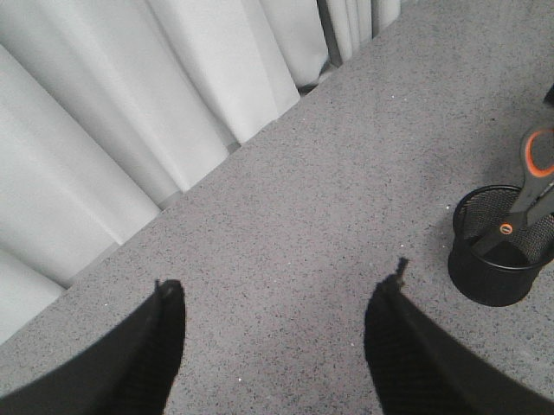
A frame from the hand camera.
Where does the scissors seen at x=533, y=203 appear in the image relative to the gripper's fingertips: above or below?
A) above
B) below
A

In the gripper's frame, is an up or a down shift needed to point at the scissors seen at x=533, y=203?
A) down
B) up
A

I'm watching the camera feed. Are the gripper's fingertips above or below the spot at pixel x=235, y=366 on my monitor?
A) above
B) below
A

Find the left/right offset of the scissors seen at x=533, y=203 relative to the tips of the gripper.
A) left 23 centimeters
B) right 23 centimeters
B

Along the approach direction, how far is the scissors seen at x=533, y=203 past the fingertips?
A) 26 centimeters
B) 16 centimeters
A

